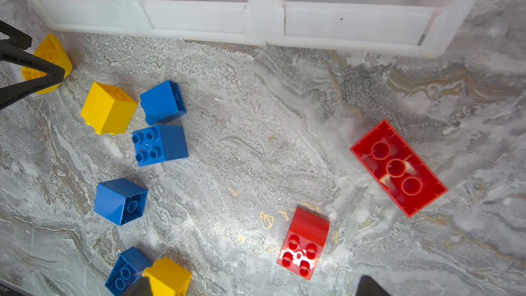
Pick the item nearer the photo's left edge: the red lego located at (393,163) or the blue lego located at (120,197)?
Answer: the blue lego
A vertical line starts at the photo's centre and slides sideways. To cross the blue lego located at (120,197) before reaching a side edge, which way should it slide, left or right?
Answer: left
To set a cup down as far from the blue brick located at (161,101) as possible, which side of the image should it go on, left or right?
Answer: right
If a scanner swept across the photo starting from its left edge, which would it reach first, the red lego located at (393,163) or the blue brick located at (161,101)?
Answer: the blue brick
